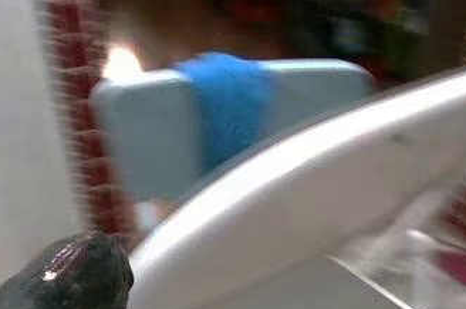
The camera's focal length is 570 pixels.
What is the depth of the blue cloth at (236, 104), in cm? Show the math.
Physical size: about 10.2 cm
Endpoints: (200, 114), (272, 95)
Size in pixels = sqrt((272 - 200)^2 + (114 - 95)^2) = 74 px
Distance = focal length * physical size / size in pixels = 570 * 10.2 / 74 = 78.6 cm
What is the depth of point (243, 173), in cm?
30.5
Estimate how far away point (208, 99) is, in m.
0.77
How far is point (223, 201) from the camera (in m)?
0.30
